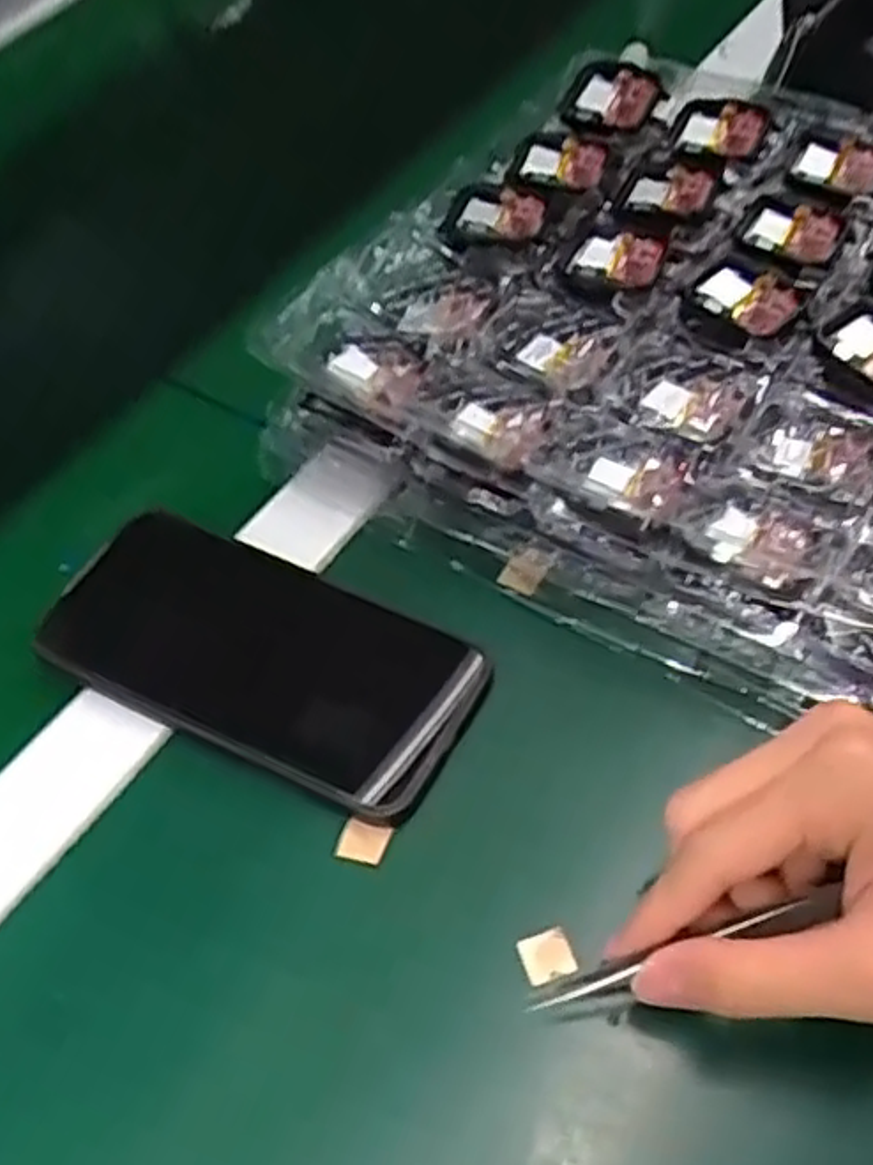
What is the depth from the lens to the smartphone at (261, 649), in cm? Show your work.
Opposite edges: (78, 576), (450, 750)
Physical size parallel to the image plane: about 15.0 cm
Size in the image = sqrt((450 - 78)^2 + (750 - 576)^2) = 411 px
Focal length: about 1070 px
Depth = focal length * physical size / size in the image = 1070 * 15.0 / 411 = 39.1 cm
